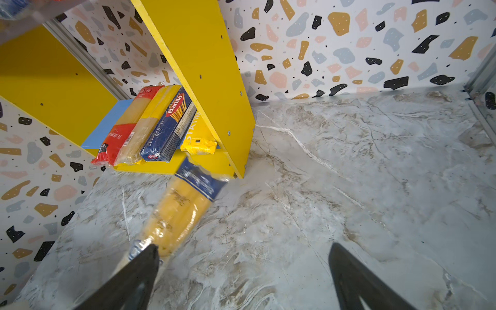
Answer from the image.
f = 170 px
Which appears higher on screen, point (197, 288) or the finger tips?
The finger tips are higher in the camera image.
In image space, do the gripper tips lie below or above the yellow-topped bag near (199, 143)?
The gripper tips appear below the yellow-topped bag near (199, 143) in the photo.
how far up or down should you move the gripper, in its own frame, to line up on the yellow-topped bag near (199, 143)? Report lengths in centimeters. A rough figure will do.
The gripper should go 5 centimeters down.
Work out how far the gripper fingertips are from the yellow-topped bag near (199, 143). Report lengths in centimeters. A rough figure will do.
I'd put it at 28 centimeters.
